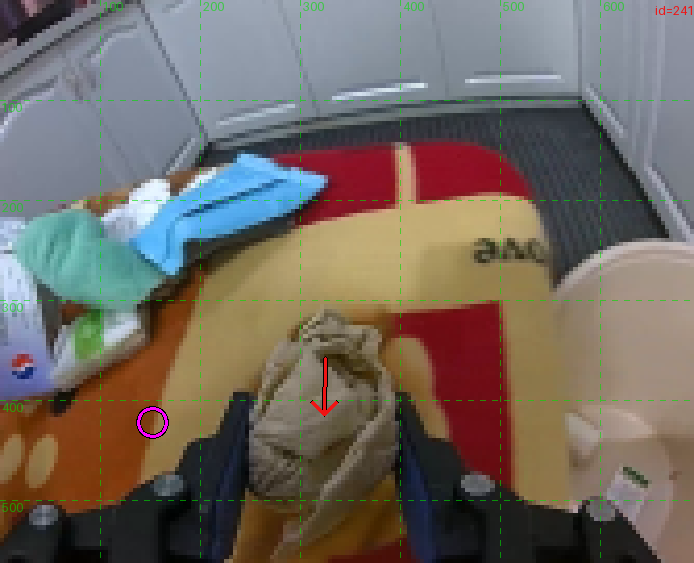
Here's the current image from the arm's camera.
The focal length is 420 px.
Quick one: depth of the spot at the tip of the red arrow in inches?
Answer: 4.1 inches
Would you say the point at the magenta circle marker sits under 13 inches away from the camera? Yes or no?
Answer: yes
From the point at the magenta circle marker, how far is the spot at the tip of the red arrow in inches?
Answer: 5.9 inches
